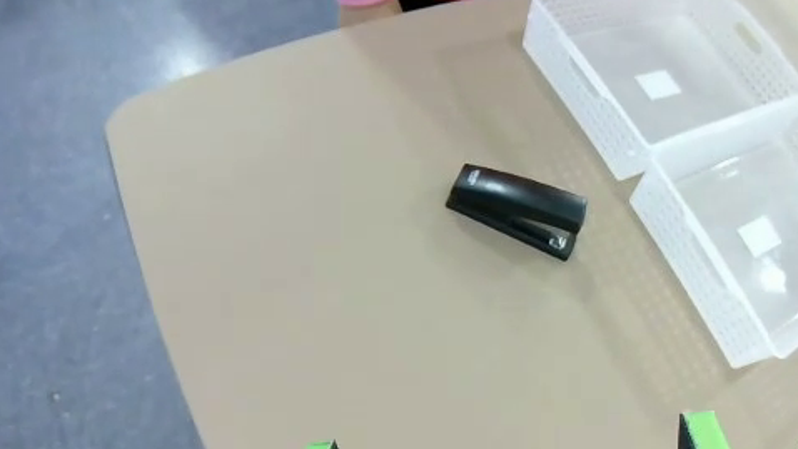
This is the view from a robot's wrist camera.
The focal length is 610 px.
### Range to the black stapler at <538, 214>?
Approx. 496 millimetres.

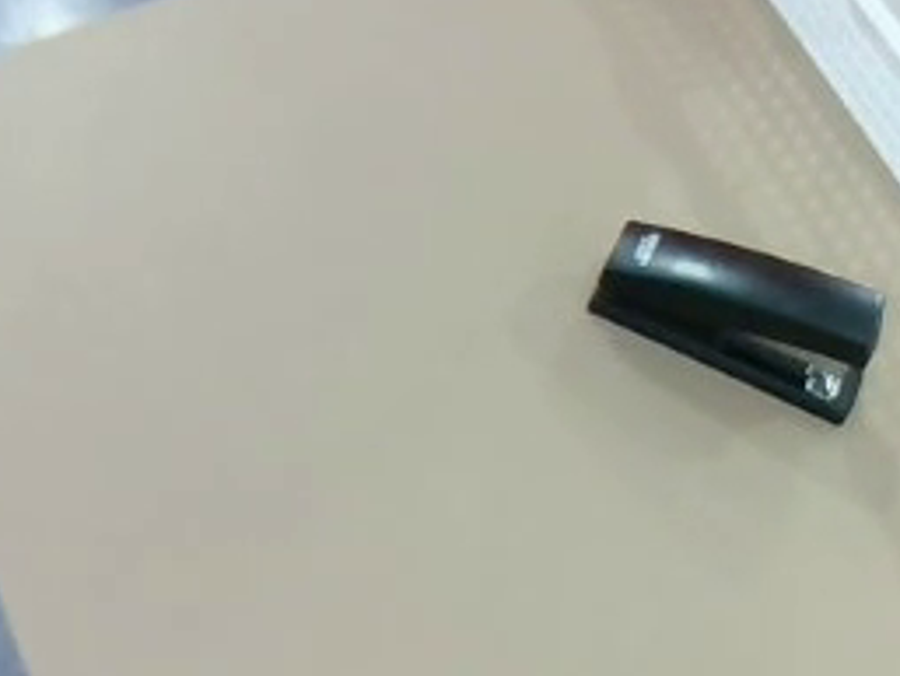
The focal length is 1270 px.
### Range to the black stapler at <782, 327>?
Approx. 496 millimetres.

